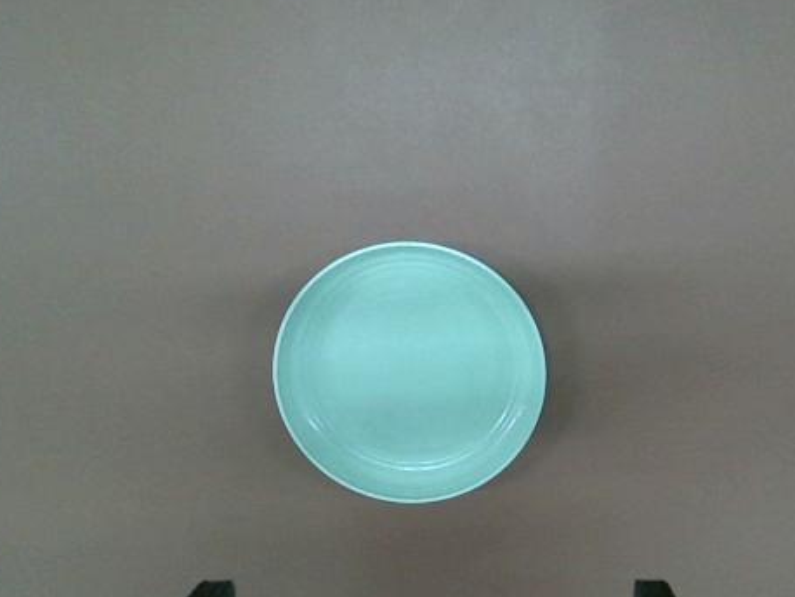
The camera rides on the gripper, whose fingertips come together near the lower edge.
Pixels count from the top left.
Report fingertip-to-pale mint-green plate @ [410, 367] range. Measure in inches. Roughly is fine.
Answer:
14 inches
